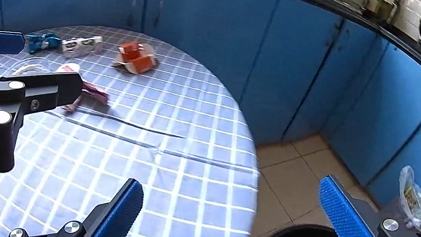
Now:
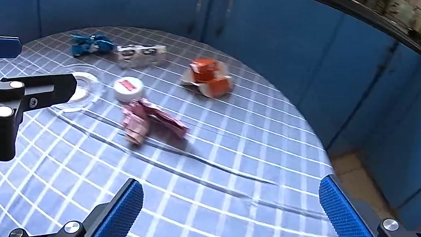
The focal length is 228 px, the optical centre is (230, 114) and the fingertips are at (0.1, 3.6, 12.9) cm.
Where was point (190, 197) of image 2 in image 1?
[105, 147]
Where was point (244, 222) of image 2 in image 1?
[149, 166]
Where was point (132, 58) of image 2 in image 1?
[74, 49]
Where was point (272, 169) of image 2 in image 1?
[182, 125]
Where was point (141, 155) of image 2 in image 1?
[72, 118]
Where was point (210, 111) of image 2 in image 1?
[133, 83]
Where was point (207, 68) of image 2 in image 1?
[131, 49]
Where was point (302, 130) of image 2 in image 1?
[219, 95]
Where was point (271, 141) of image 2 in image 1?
[185, 104]
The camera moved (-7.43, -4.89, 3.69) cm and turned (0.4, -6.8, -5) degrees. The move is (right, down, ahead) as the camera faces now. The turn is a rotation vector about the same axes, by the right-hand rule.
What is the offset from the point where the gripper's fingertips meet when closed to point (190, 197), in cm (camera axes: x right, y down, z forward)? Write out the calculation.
Match in image 1: (105, 147)
Lens distortion: large, but it mostly cancels out here
Without the rotation = (105, 147) rotated by (-0.4, 6.8, 5) degrees = (136, 137)
Shift in y = 137 - 197 = -60 px
Pixels from centre = 137 - 114 = 23 px
Depth = (focal length · move down - pixels from centre · move ahead) / shift = (228 · (-4.89) - 23 · 3.69) / (-60) = (-1114.92 - 84.87) / (-60) = -1199.79 / (-60) = 20.0 cm
Right of the camera ≈ -3.7 cm
Down from the camera ≈ 7.8 cm
From the fingertips = (right, down, depth) - fingertips = (-3.7, 7.8, 20.0) - (0.1, 3.6, 12.9) = (-3.8, 4.2, 7.1) cm
Between the fingers? no
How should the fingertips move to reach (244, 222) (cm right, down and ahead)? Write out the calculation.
Match in image 1: (149, 166)
Lens distortion: too large to triangulate
Estimated depth ≈ 19.1 cm
Right of the camera ≈ 1.3 cm
Down from the camera ≈ 9.8 cm
From the fingertips = (right, down, depth) - fingertips = (1.3, 9.8, 19.1) - (0.1, 3.6, 12.9) = (1.2, 6.2, 6.2) cm
Between the fingers? no
